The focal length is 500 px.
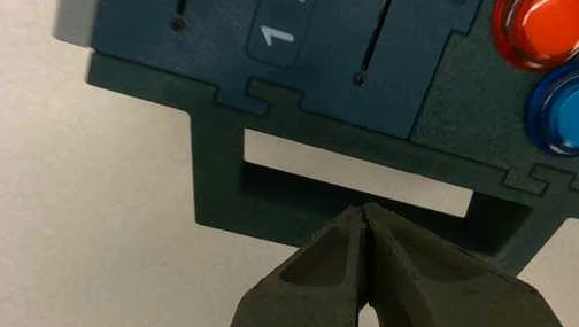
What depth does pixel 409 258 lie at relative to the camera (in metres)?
0.10

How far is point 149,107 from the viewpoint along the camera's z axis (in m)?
0.24

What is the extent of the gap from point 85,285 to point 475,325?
0.25 m

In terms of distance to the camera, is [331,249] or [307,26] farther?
[307,26]

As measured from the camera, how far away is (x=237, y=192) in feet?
0.54

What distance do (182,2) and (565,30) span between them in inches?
4.35

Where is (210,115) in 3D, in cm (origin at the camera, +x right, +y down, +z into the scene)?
(-2.3, -1.5, 15.3)

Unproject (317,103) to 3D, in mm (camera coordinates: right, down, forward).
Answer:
(9, -18, 152)

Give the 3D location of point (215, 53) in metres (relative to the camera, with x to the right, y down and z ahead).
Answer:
(-0.021, -0.032, 0.146)

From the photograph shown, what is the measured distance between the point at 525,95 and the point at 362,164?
0.368 ft

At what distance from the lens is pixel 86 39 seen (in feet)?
0.47

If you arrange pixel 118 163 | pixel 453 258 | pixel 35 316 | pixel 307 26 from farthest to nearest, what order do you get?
pixel 35 316 → pixel 118 163 → pixel 307 26 → pixel 453 258

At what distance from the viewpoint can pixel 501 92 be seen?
15.3 cm

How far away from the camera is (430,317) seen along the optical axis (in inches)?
3.01

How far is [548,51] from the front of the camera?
13.9 cm

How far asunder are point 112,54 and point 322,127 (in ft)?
0.21

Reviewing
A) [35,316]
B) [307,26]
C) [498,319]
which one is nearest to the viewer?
[498,319]

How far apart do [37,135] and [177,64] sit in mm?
132

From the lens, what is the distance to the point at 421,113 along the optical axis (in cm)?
15.5

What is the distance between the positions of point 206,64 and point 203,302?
0.574ft

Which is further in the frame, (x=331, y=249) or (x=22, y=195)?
(x=22, y=195)

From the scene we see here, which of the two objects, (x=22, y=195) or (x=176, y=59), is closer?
(x=176, y=59)

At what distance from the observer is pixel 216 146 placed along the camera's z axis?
15.8 cm
